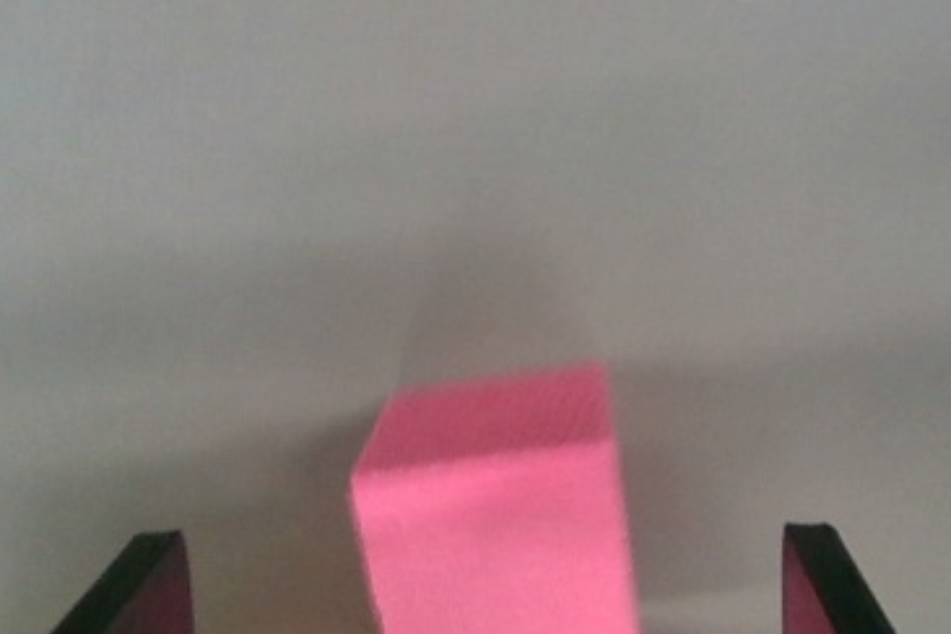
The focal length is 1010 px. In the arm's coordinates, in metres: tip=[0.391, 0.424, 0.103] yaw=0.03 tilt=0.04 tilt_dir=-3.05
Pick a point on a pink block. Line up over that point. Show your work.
Pink block: at (487, 489)
Spot straight below the gripper: (525, 355)
Gap right in the picture ≈ -0.005 m
Gap up in the picture ≈ -0.013 m
Picture right, in the arm's axes = (cos(yaw), sin(yaw)) = (cos(0.03), sin(0.03)) = (1.000, 0.030)
Picture up, in the arm's axes = (-sin(yaw), cos(yaw)) = (-0.030, 1.000)
Move = gap right × picture right + gap up × picture up = -0.005 × (1.000, 0.030) + (-0.013) × (-0.030, 1.000) = (-0.005, -0.013) m
Target = tip + move = (0.391, 0.424) + (-0.005, -0.013) = (0.386, 0.411) m
Length of the move = √((-0.005)² + (-0.013)²) = 0.014 m
Lined up to begin with (within 0.02 m)? 0.014 < 0.02, so yes
